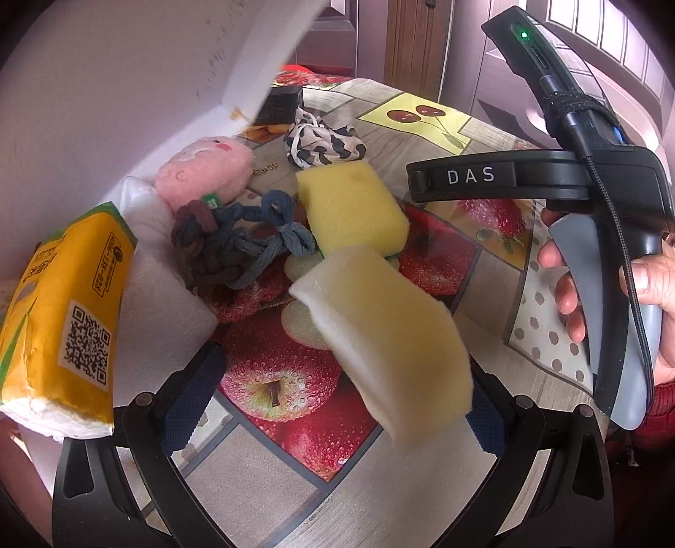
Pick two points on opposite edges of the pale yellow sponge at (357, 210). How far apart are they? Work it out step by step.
True size ≈ 4.5 cm
Edges: (307, 218), (397, 204)
Size in pixels = √((397 − 307)² + (218 − 204)²) = 91 px
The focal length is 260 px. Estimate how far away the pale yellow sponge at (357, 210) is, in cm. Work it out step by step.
Distance from the camera = focal length × true size / size in pixels = 260 × 4.5 / 91 = 12.9 cm
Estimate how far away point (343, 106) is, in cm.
26.6
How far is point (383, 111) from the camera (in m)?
0.256
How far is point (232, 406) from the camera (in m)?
0.097
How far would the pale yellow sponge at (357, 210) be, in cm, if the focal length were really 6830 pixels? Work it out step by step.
Distance from the camera = focal length × true size / size in pixels = 6830 × 4.5 / 91 = 337.7 cm
